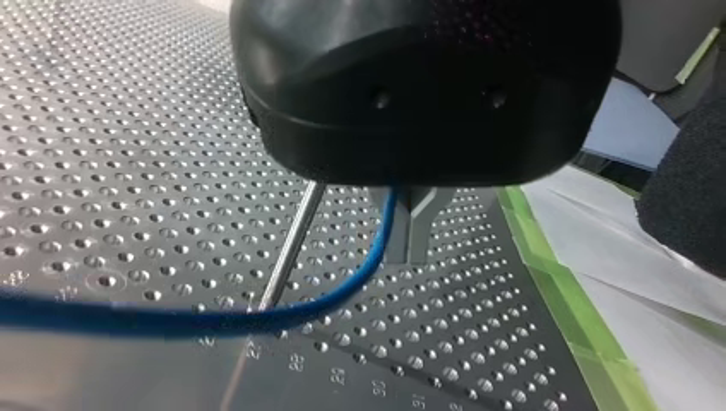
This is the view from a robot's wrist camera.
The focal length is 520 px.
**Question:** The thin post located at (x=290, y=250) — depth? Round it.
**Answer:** Around 23 cm

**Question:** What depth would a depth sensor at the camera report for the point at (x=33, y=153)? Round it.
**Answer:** Around 29 cm

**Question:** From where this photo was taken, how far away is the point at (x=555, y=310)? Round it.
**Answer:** Around 38 cm

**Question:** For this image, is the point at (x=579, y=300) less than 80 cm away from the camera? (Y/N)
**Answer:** Y

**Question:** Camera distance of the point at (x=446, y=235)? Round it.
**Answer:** Around 42 cm

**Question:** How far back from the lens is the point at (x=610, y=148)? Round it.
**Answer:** Around 92 cm

